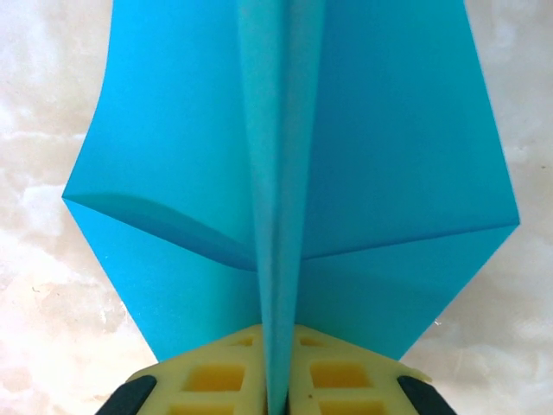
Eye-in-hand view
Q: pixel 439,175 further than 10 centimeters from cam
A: No
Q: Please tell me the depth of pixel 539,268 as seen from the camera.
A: Approx. 8.2 centimeters
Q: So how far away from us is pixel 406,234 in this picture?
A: Approx. 8.1 centimeters
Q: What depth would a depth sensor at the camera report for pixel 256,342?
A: Approx. 7.7 centimeters
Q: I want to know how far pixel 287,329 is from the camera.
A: Approx. 8.1 centimeters
